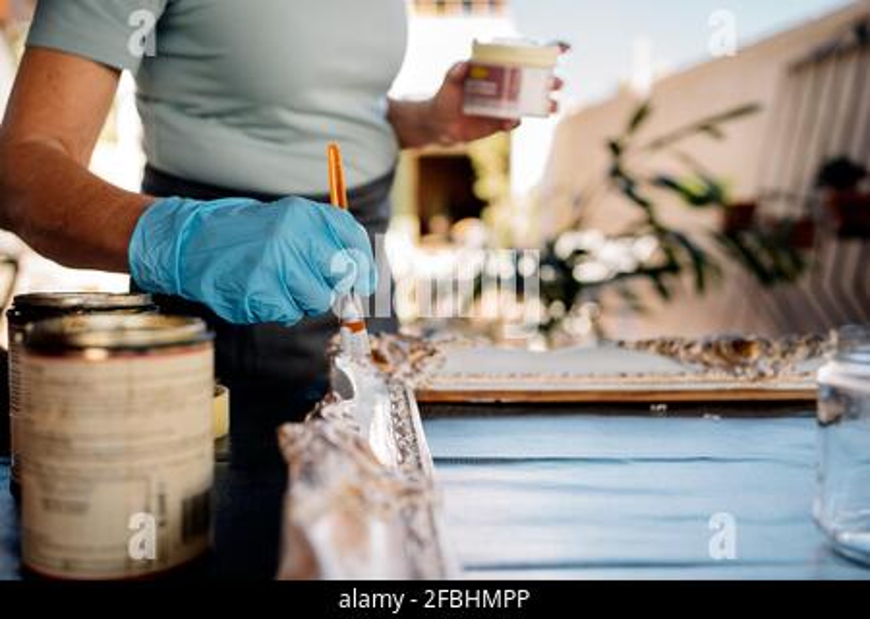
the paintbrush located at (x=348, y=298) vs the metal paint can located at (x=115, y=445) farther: The paintbrush
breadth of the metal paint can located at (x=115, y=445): 9 cm
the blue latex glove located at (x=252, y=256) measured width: 8 cm
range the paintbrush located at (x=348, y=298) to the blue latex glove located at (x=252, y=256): 8 cm
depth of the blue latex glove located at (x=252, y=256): 98 cm
